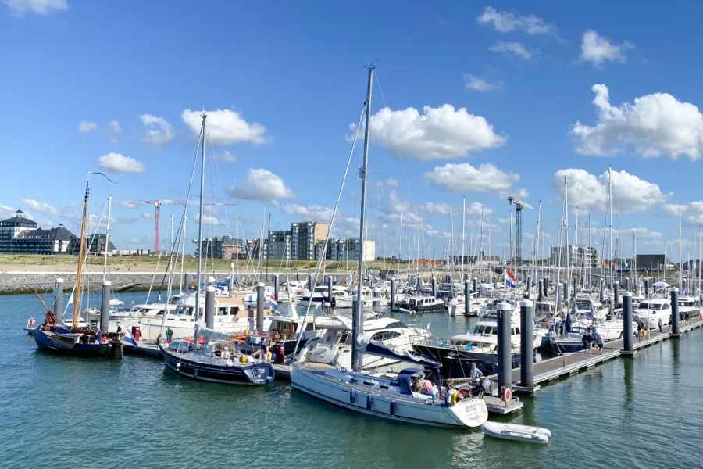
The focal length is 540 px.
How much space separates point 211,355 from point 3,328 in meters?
31.7

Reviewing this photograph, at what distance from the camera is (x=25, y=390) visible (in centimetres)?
2978

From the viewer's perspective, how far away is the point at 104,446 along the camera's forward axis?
2158cm

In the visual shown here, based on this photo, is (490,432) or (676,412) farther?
(676,412)

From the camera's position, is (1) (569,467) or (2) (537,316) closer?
(1) (569,467)

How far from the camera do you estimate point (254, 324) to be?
47781mm

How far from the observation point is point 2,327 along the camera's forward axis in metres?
52.6

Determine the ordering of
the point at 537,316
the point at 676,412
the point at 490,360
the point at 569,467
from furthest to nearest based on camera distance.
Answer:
the point at 537,316, the point at 490,360, the point at 676,412, the point at 569,467

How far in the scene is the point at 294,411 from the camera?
86.3 feet

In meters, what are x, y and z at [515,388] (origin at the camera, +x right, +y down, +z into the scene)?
(8.65, 8.08, 28.52)

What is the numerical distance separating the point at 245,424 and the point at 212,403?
4.12m

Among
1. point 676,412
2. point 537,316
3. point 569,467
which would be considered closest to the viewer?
point 569,467

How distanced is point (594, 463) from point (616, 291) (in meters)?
50.4

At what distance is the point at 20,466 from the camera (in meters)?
19.7

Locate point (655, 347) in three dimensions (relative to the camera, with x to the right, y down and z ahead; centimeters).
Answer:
(2578, 956, 4591)

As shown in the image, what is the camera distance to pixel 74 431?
23.4 m

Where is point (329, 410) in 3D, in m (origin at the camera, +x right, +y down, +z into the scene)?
(-1.08, 8.55, 26.31)

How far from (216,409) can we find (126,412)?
4.23 m

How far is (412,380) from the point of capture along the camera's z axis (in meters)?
25.5

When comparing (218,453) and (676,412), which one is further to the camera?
(676,412)

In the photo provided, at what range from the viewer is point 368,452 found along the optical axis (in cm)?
2138

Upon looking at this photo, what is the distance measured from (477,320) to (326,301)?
21497 millimetres

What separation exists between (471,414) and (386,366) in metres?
11.6
